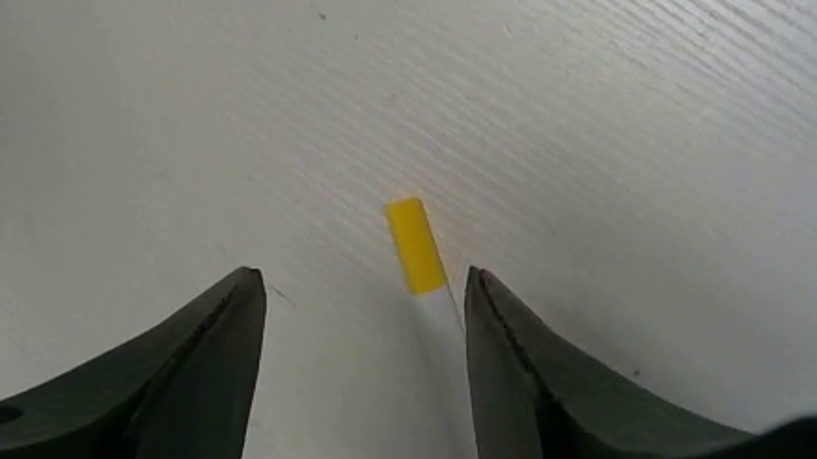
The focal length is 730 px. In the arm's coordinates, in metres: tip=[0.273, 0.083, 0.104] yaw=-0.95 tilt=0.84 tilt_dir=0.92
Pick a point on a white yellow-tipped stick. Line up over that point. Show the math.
White yellow-tipped stick: at (424, 273)
Spot straight below the gripper: (464, 229)
Error right in the picture ≈ -0.013 m
Error up in the picture ≈ -0.014 m
Picture right, in the arm's axes = (cos(yaw), sin(yaw)) = (cos(-0.95), sin(-0.95)) = (0.582, -0.813)
Picture up, in the arm's axes = (-sin(yaw), cos(yaw)) = (0.813, 0.582)
Move = error right × picture right + error up × picture up = -0.013 × (0.582, -0.813) + (-0.014) × (0.813, 0.582) = (-0.019, 0.002) m
Goal = tip + move = (0.273, 0.083) + (-0.019, 0.002) = (0.254, 0.085) m
Distance to move = √((-0.019)² + 0.002²) = 0.019 m
Lined up before moving (within 0.02 m)? 0.019 < 0.02, so yes
